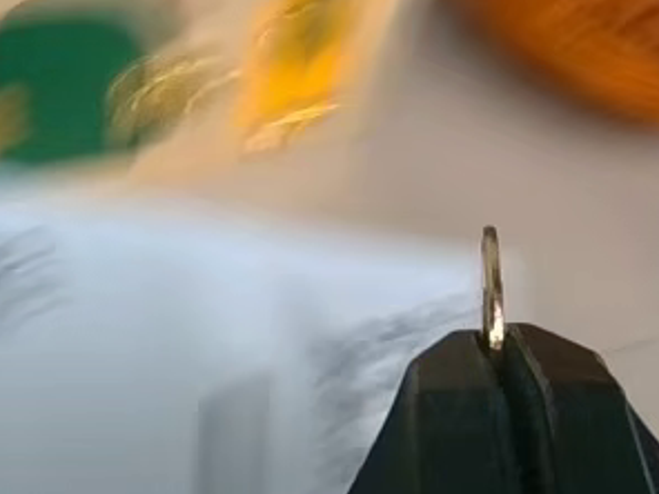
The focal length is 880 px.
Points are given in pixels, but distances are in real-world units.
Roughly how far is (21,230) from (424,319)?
0.272ft

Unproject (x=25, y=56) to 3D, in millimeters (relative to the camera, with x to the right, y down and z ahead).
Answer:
(-97, -61, 297)

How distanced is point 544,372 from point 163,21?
25.9 centimetres

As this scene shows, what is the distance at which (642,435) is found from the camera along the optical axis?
0.070 metres

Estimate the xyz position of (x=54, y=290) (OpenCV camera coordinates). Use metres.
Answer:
(-0.052, 0.009, 0.174)

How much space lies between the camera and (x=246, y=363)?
0.170 meters

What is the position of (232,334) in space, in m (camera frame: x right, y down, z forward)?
(-0.019, 0.017, 0.174)

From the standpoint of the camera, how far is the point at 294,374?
171 mm

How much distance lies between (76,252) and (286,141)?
0.727 feet

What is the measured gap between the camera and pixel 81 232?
183 mm

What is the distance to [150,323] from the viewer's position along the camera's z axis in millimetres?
173

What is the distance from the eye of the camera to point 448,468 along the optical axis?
0.221ft

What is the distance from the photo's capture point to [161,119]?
1.135ft

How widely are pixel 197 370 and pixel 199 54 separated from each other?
0.188m

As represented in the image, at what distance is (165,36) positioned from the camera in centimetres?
31.6

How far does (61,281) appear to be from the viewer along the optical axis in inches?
6.91
